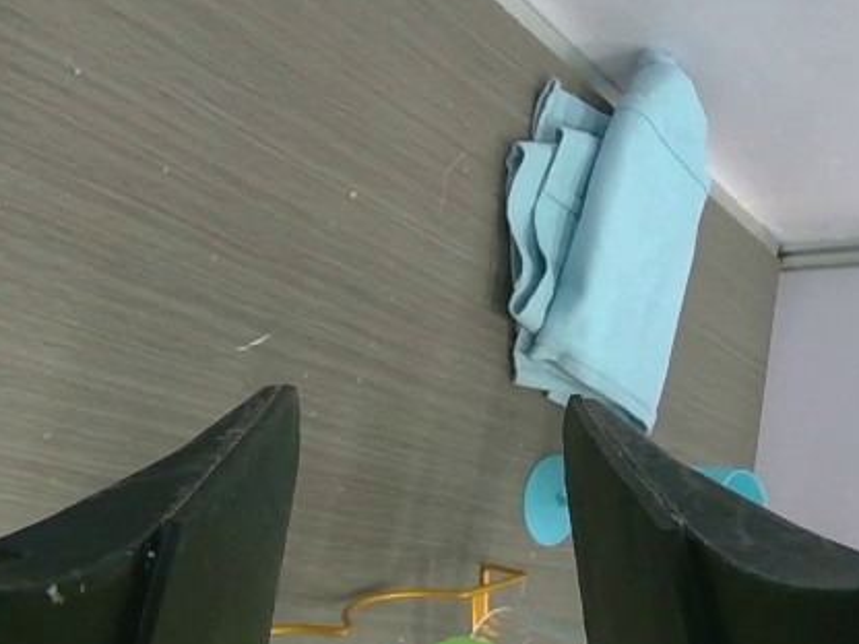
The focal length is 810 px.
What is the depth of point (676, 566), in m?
0.081
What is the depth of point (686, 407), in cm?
83.7
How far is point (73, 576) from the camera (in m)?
0.063
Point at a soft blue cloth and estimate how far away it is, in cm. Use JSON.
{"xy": [608, 192], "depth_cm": 65.6}
